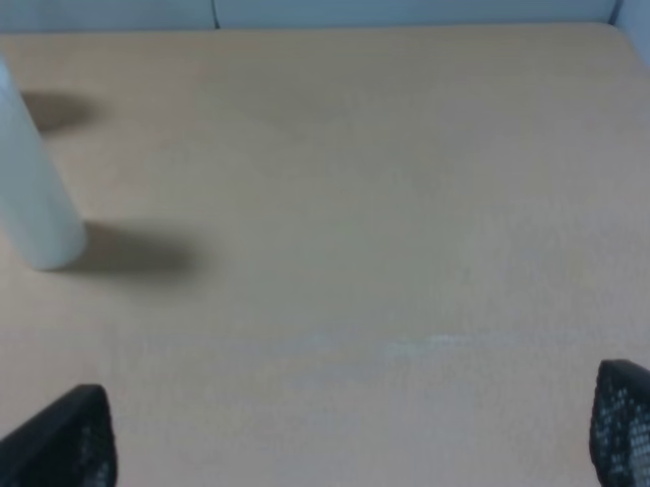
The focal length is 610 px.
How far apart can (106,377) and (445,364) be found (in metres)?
0.21

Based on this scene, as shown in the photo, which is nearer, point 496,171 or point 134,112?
point 496,171

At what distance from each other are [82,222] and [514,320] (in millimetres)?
315

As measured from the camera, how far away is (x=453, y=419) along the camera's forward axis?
362 mm

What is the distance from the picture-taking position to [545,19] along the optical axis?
2.179 feet

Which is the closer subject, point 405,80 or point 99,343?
point 99,343

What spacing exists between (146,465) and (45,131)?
0.34m

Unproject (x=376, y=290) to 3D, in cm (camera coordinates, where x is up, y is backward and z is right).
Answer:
(-3.1, -42.6, 3.7)

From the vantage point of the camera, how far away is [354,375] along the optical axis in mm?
382

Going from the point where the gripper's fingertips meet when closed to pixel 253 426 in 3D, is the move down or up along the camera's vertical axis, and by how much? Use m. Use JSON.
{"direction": "down", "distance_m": 0.075}

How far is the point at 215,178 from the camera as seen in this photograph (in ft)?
1.66

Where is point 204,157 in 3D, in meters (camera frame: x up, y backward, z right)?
(0.076, -0.524, -0.101)

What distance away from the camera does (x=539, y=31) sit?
2.128ft

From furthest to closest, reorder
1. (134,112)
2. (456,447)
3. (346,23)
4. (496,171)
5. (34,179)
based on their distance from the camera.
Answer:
(346,23)
(134,112)
(496,171)
(34,179)
(456,447)

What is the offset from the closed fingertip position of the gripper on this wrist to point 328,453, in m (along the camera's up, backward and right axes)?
(-0.087, -0.231, -0.001)

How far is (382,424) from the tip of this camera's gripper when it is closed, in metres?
0.25

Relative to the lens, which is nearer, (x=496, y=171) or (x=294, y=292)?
(x=294, y=292)

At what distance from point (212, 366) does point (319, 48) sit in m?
0.38

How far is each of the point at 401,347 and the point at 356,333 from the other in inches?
1.20

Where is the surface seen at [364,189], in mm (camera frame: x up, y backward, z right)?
(47, -495, 34)

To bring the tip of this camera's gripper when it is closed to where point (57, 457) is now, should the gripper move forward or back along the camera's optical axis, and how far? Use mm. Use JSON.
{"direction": "back", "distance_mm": 20}

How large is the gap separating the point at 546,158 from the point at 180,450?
366mm

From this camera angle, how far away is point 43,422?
100 millimetres

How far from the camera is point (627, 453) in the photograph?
0.365ft

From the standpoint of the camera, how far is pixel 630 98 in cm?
56.8

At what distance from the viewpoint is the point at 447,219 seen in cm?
47.0

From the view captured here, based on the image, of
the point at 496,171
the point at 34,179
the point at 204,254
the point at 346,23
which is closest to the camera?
the point at 34,179
